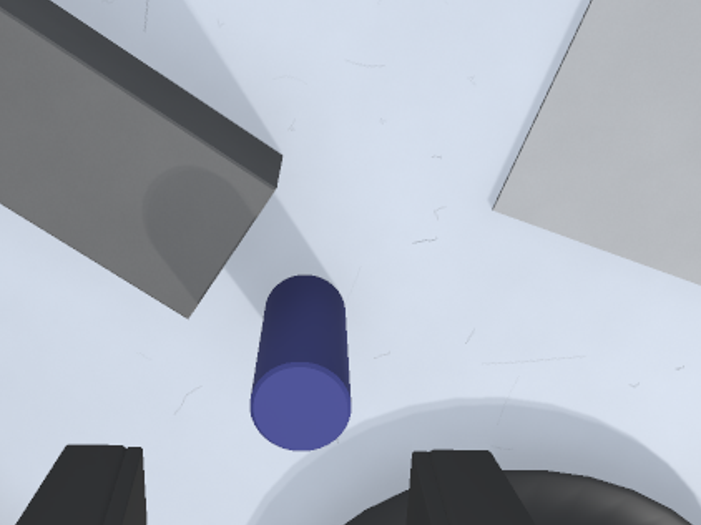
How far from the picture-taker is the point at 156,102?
10.25 inches

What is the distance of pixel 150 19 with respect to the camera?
290mm

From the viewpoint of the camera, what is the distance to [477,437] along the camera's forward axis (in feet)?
1.133

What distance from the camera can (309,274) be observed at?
32.0cm

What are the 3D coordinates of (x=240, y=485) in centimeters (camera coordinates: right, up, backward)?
(-4.5, -9.2, -35.0)

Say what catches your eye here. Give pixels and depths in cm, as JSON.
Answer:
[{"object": "cylinder", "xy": [303, 366], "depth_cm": 24.9}, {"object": "tile", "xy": [700, 103], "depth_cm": 30.4}, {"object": "box", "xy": [52, 120], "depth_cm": 25.2}]

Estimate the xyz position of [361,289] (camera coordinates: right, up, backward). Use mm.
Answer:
(4, -10, -324)

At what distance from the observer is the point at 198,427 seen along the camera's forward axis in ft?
1.118

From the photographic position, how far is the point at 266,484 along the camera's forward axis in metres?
0.350

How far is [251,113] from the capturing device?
30.1 cm

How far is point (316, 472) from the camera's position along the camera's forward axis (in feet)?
1.144
